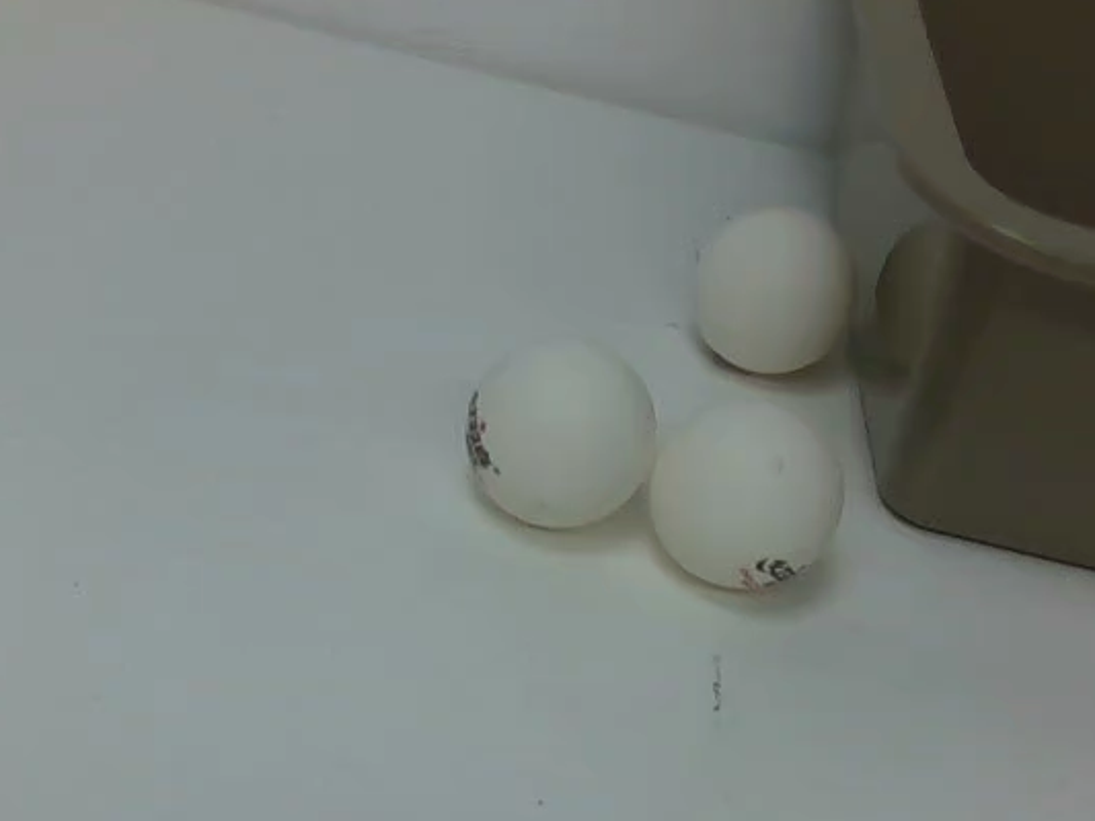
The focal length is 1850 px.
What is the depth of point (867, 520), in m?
0.431
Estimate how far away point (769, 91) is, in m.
0.566
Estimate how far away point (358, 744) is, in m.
0.342
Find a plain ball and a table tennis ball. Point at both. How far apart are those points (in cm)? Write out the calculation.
Plain ball: at (771, 276), depth: about 44.4 cm
Table tennis ball: at (561, 419), depth: about 37.7 cm
Offset across the image: about 7.0 cm
Depth offset = 44.4 - 37.7 = 6.7 cm
Distance = sqrt(offset across the image^2 + depth offset^2) = sqrt(7.0^2 + 6.7^2) = 9.7 cm
